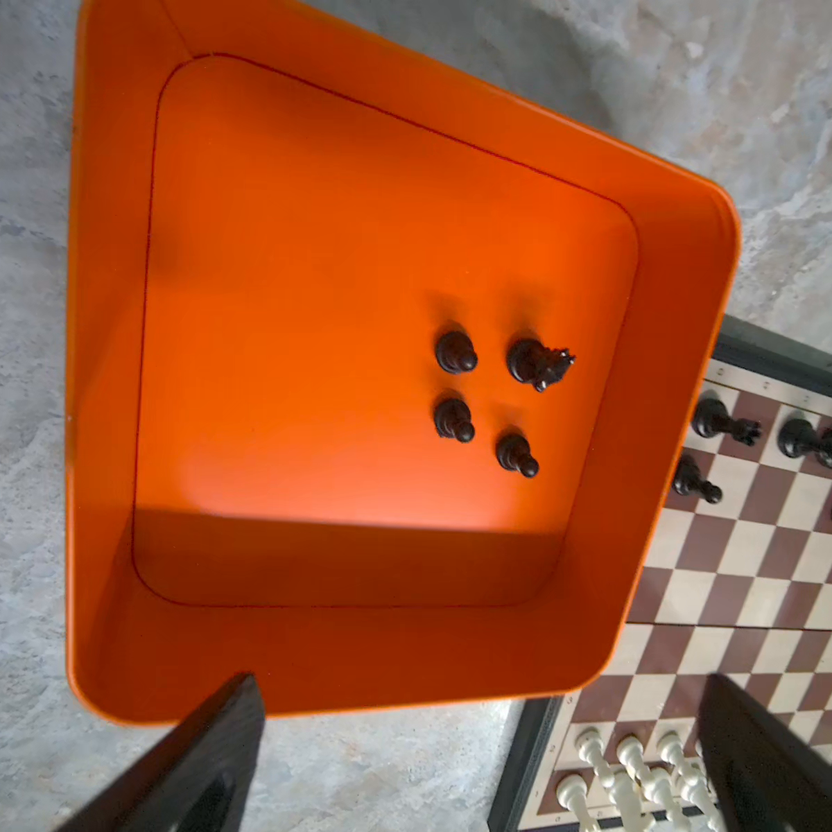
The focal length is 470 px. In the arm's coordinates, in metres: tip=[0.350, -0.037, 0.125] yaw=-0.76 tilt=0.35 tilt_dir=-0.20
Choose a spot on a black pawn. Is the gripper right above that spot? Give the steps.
Black pawn: at (514, 448)
Where the gripper would land: (394, 479)
Error right in the picture ~ 0.051 m
Error up in the picture ~ 0.009 m
Picture right, in the arm's axes = (cos(yaw), sin(yaw)) = (cos(-0.76), sin(-0.76)) = (0.725, -0.689)
Picture up, in the arm's axes = (-sin(yaw), cos(yaw)) = (0.689, 0.725)
Move = error right * picture right + error up * picture up = 0.051 * (0.725, -0.689) + 0.009 * (0.689, 0.725) = (0.043, -0.029) m
New position = tip + move = (0.350, -0.037) + (0.043, -0.029) = (0.393, -0.066) m
Length of the move = sqrt(0.043**2 + (-0.029)**2) = 0.052 m
Lined up (within 0.02 m)? 0.052 >= 0.02, so no
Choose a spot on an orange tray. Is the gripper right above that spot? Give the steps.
Orange tray: at (324, 200)
Where the gripper would land: (394, 479)
Error right in the picture ~ -0.019 m
Error up in the picture ~ 0.100 m
Picture right, in the arm's axes = (cos(yaw), sin(yaw)) = (cos(-0.76), sin(-0.76)) = (0.725, -0.689)
Picture up, in the arm's axes = (-sin(yaw), cos(yaw)) = (0.689, 0.725)
Move = error right * picture right + error up * picture up = -0.019 * (0.725, -0.689) + 0.100 * (0.689, 0.725) = (0.055, 0.086) m
New position = tip + move = (0.350, -0.037) + (0.055, 0.086) = (0.405, 0.049) m
Length of the move = sqrt(0.055**2 + 0.086**2) = 0.102 m
Lined up (within 0.02 m)? 0.102 >= 0.02, so no
